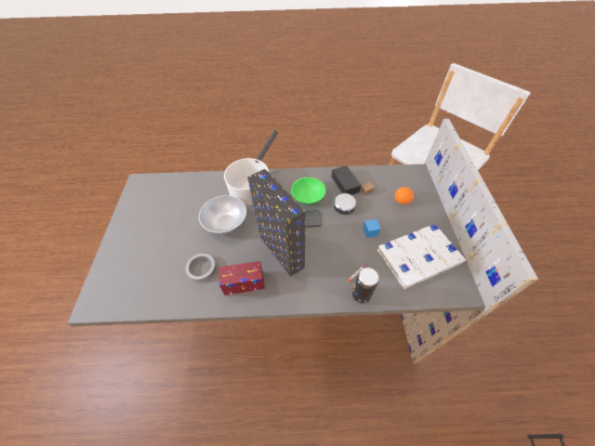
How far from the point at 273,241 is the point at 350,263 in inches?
11.03

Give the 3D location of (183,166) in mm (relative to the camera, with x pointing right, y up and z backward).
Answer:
(-925, 457, -2425)

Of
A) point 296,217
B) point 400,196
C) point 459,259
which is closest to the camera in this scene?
point 296,217

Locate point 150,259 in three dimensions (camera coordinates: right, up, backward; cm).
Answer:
(-51.3, -12.8, -104.0)

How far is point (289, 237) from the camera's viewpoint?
0.805 m

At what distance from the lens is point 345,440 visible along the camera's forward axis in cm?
135.0

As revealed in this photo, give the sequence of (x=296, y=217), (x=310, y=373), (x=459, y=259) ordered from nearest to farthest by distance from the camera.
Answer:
(x=296, y=217)
(x=459, y=259)
(x=310, y=373)

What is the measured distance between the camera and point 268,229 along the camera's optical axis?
3.070 ft

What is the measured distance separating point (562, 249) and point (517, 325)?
694 mm

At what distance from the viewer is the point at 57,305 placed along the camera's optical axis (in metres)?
1.747

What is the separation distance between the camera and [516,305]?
170.8 cm

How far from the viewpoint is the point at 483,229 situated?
0.919 m

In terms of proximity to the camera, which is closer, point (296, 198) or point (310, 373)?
point (296, 198)

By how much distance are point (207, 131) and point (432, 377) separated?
2.492 meters

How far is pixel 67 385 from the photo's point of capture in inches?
59.03

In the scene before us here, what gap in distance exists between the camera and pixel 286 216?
75.7 cm

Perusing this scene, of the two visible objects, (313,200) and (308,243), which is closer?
(308,243)

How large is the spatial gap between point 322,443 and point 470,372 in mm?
818

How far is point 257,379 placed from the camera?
1502 mm

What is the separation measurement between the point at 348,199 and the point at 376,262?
0.269m

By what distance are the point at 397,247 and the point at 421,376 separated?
34.59 inches

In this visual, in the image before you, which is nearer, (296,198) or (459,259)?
(459,259)

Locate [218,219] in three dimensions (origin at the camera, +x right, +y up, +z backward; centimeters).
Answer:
(-30.2, 1.2, -113.4)
